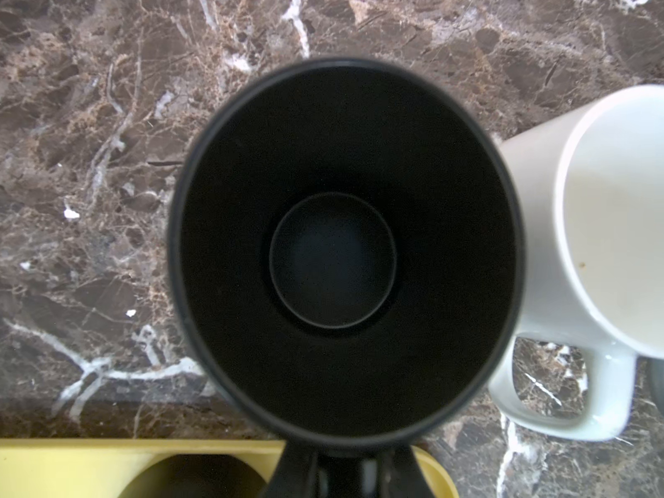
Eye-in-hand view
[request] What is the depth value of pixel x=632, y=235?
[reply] 11.5 centimetres.
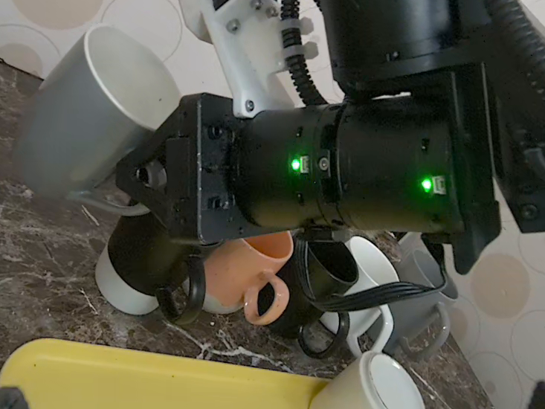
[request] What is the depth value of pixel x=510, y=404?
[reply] 84.3 centimetres.
